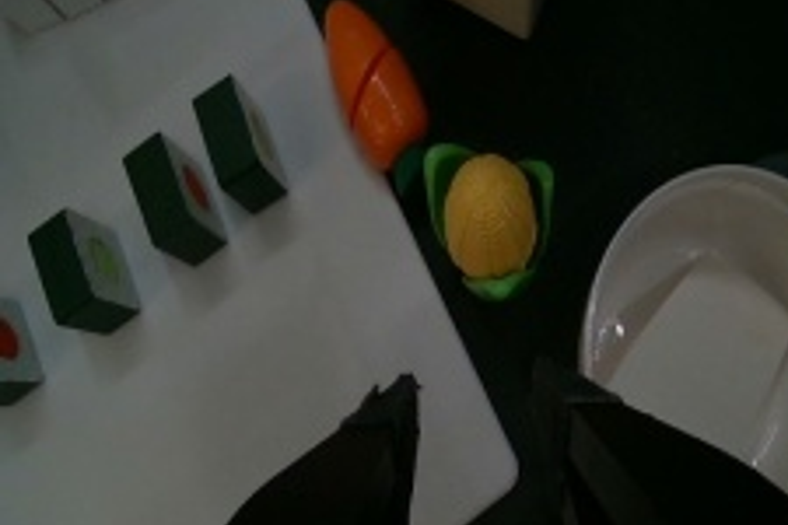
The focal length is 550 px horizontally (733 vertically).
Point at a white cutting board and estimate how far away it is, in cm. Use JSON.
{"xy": [138, 446], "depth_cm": 30.3}
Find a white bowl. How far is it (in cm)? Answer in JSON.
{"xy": [786, 369], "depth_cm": 26.9}
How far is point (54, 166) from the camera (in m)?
0.324
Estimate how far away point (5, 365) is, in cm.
29.4
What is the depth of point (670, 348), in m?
0.278
